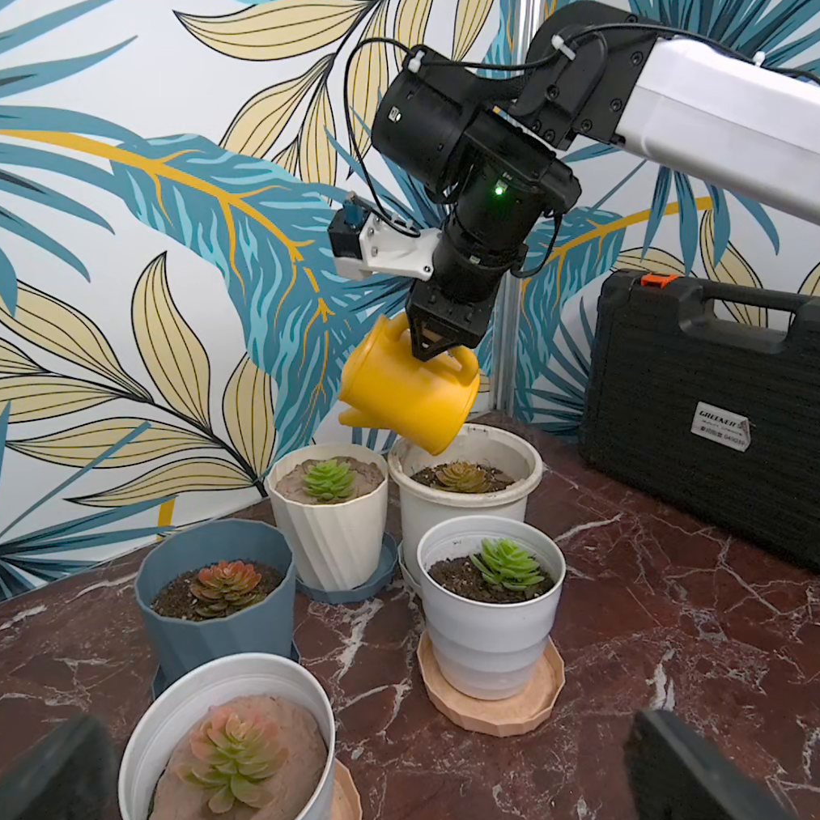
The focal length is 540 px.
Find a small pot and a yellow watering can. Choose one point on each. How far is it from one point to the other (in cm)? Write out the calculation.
Small pot: at (490, 638), depth ~ 44.7 cm
Yellow watering can: at (403, 395), depth ~ 53.0 cm
Difference across the image ~ 20.2 cm
Depth difference = 53.0 - 44.7 = 8.3 cm
Distance = sqrt(difference across the image**2 + depth difference**2) = sqrt(20.2**2 + 8.3**2) = 21.8 cm
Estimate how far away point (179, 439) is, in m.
0.740
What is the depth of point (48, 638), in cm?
57.9
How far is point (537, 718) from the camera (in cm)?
47.1
